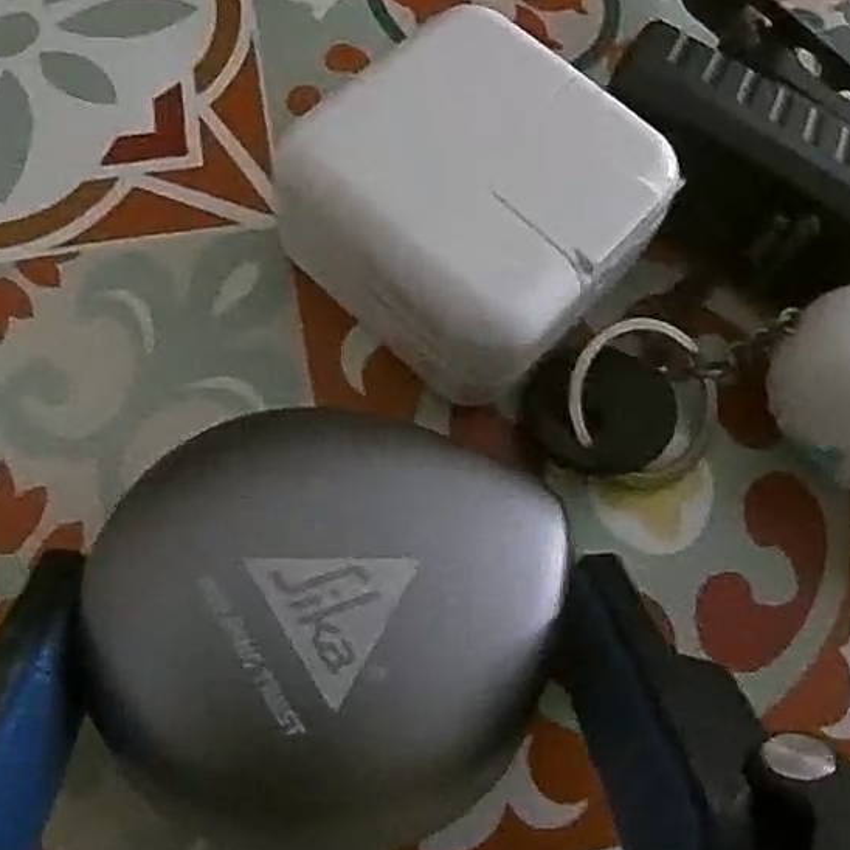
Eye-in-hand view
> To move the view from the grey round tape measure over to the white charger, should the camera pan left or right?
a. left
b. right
b
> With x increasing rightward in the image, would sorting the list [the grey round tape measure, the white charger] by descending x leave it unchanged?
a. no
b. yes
a
